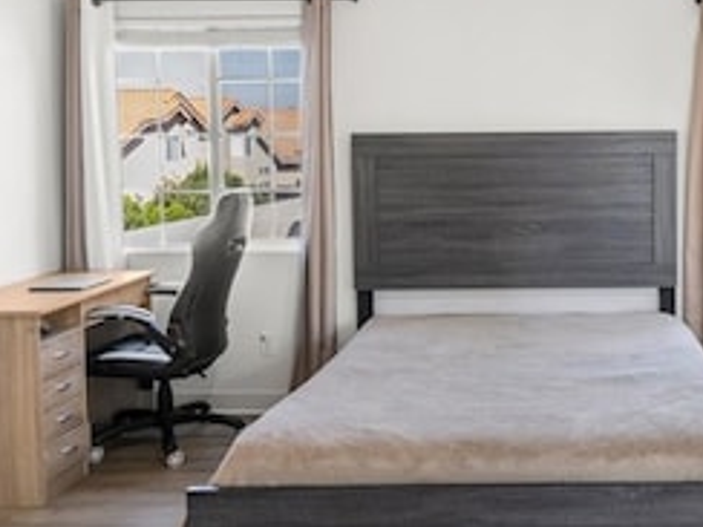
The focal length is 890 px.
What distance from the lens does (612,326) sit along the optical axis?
3.91 metres

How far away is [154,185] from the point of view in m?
5.03

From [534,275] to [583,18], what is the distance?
51.4 inches

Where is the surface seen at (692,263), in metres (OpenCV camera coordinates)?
(1.66, 0.01, 4.12)

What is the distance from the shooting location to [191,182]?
16.3ft

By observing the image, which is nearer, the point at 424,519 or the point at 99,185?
the point at 424,519

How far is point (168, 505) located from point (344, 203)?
161 cm

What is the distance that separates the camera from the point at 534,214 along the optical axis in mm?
4332

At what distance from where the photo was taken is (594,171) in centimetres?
425

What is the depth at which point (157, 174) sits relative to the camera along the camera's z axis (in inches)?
197

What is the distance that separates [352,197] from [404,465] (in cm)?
219

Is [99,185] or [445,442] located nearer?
[445,442]

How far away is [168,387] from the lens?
445 cm

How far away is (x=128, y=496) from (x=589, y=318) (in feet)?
6.81

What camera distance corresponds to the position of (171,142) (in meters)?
4.97

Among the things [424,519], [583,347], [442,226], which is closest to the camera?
[424,519]

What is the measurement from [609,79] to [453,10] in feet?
2.80

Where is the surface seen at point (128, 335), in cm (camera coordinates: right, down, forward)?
(-103, 34, 477)

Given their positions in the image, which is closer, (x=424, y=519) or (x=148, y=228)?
(x=424, y=519)

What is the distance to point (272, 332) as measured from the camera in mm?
4821

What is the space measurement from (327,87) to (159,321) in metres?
1.45

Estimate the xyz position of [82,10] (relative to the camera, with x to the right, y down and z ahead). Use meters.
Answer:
(-1.26, -1.25, 4.73)

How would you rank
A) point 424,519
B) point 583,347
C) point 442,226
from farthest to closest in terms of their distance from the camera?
point 442,226 > point 583,347 > point 424,519
